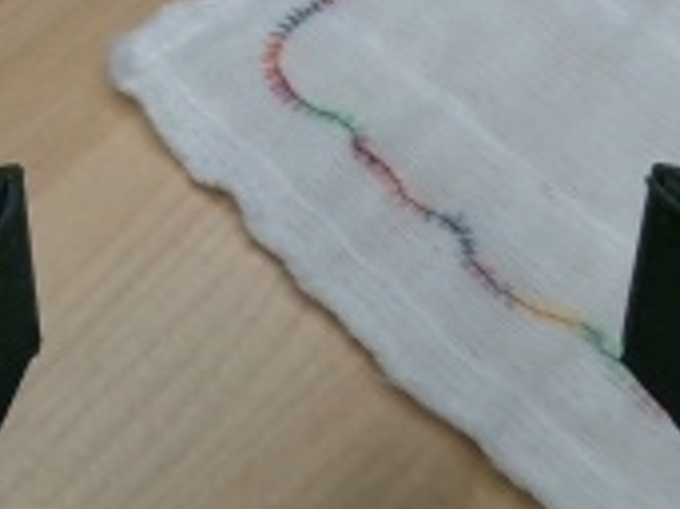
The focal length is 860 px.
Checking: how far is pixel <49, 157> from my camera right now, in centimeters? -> 19 cm
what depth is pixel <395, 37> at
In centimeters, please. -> 21 cm
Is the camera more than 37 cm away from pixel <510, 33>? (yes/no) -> no
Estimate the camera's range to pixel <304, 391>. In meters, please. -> 0.16 m
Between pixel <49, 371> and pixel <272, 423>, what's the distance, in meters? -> 0.04 m
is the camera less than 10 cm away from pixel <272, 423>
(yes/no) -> no
